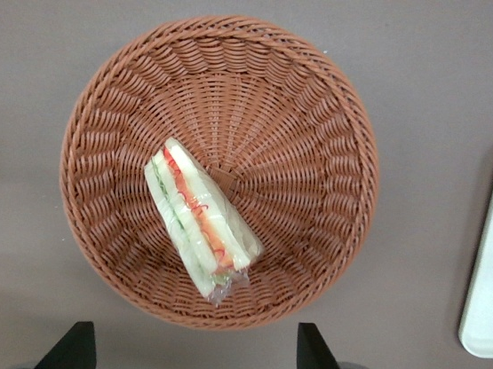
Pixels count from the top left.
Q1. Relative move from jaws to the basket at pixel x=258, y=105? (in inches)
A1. Right 1.8 inches, up 5.1 inches and forward 7.6 inches.

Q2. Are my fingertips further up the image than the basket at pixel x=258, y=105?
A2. No.

